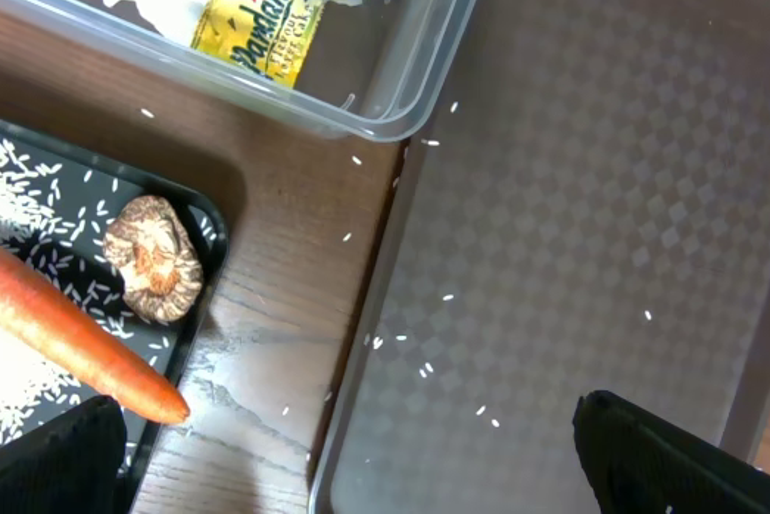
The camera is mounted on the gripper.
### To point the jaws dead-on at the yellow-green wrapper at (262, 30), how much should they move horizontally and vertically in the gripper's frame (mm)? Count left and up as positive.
[+44, +66]

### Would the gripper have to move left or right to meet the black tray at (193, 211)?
left

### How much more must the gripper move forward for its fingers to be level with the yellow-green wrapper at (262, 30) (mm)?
191

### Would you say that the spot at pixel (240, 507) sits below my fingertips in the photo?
yes

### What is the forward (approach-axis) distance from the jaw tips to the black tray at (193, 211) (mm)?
166

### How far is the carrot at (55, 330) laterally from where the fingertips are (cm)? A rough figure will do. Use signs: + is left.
+13

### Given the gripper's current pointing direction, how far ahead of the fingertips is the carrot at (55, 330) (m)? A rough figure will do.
0.10

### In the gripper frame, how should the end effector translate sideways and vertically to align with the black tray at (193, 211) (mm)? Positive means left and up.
[+83, -21]

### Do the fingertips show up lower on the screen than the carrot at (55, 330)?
yes

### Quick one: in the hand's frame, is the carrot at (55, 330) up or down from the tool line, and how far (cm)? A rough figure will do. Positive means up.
-5

